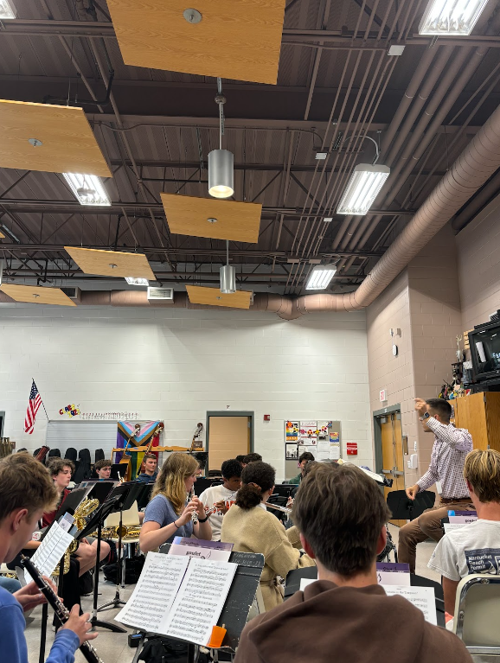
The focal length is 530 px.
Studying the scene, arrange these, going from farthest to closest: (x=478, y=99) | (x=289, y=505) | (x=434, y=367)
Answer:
(x=434, y=367)
(x=478, y=99)
(x=289, y=505)

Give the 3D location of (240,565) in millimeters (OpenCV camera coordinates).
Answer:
(-37, 956, 2126)

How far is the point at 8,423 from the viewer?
37.1ft

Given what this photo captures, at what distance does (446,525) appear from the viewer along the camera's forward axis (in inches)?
110

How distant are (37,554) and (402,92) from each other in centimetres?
611

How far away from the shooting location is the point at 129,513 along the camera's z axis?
583cm

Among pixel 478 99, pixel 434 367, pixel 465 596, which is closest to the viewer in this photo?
pixel 465 596

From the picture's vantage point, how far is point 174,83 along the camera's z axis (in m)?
6.36

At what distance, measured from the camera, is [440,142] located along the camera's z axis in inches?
281

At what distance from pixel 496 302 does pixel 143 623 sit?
6878mm

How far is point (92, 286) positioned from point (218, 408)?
158 inches

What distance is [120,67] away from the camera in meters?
6.09

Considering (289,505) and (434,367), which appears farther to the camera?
(434,367)

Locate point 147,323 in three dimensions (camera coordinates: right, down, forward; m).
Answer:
(-2.31, -0.17, 11.83)

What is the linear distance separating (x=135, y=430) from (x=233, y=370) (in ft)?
8.10

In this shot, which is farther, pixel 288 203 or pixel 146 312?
pixel 146 312

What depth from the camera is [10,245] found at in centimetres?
968

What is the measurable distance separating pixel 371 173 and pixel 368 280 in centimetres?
403

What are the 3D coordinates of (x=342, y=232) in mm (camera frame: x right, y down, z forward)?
(1557, -1664, 8835)

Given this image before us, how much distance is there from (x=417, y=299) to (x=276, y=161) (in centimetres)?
333

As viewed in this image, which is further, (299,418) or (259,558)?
(299,418)

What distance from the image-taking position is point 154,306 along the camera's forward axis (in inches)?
432

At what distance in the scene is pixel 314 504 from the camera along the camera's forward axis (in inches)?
45.5
